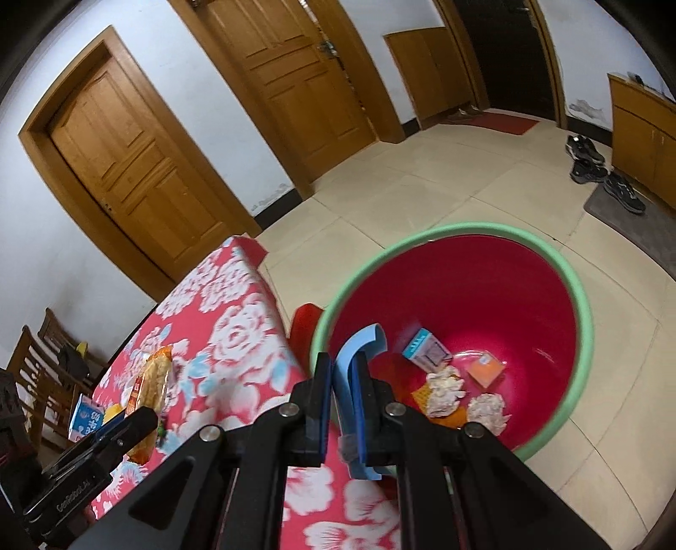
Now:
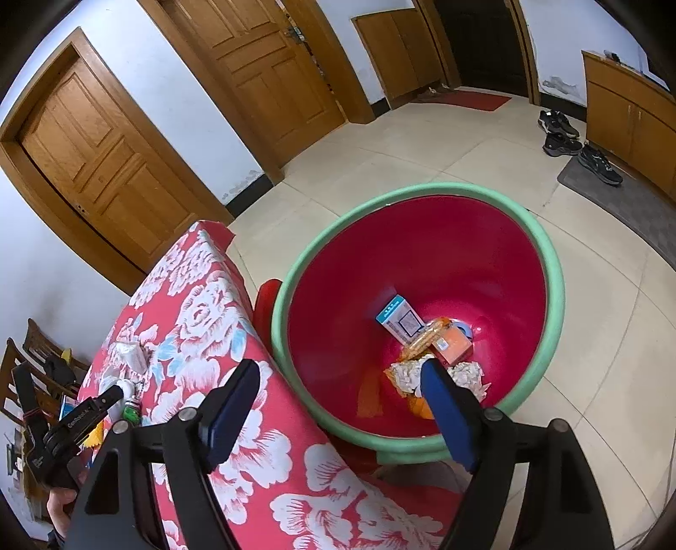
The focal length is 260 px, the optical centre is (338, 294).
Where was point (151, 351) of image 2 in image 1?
[180, 366]
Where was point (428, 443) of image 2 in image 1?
hidden
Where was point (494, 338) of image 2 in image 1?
[518, 371]
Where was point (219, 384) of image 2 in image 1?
[257, 411]
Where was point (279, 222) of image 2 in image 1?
[308, 238]
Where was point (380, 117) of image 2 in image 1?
[410, 137]
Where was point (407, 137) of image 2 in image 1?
[437, 159]
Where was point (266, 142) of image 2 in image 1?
[297, 156]
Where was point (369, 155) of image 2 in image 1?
[399, 176]
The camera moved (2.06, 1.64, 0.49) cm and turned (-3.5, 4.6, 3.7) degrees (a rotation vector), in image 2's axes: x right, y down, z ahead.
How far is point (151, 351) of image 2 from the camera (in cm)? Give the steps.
In image 1: (180, 366)
Lens distortion: too large to triangulate
Estimated depth ≈ 26.2 cm
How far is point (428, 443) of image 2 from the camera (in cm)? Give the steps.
In image 1: hidden, so can't triangulate
Estimated depth ≈ 13.6 cm
